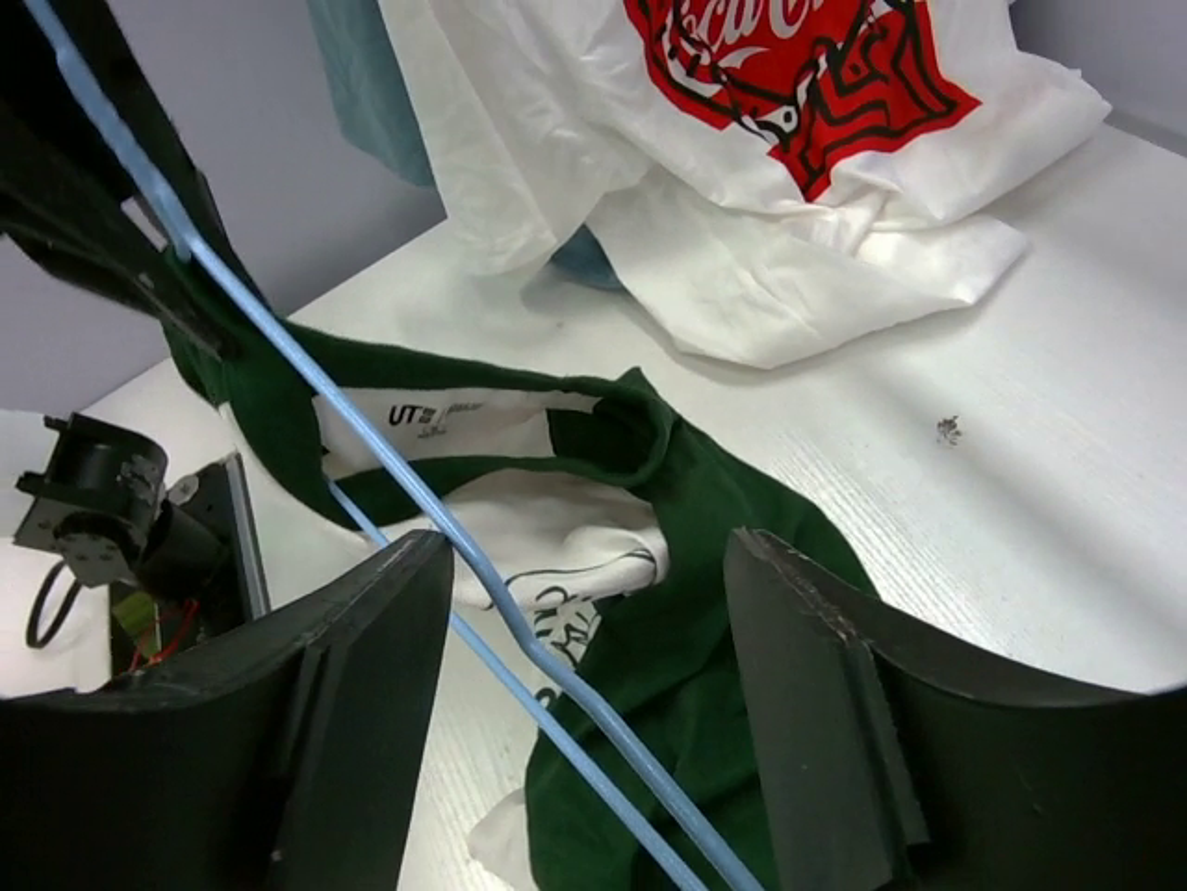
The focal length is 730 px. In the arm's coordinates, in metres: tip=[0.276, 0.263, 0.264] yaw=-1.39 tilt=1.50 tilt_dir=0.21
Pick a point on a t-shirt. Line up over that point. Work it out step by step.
T-shirt: pixel (687, 483)
Spot straight below the gripper: (736, 769)
Gap right in the picture: about -0.002 m
Gap up in the picture: about 0.107 m
Picture right, in the arm's axes = (cos(yaw), sin(yaw)) = (cos(-1.39), sin(-1.39)) = (0.180, -0.984)
Picture up, in the arm's axes = (-sin(yaw), cos(yaw)) = (0.984, 0.180)
Move = gap right * picture right + gap up * picture up = -0.002 * (0.180, -0.984) + 0.107 * (0.984, 0.180) = (0.105, 0.021) m
New position = tip + move = (0.276, 0.263) + (0.105, 0.021) = (0.381, 0.284) m
Distance to move = sqrt(0.105^2 + 0.021^2) = 0.107 m
Already lined up (within 0.02 m)? 0.107 >= 0.02, so no
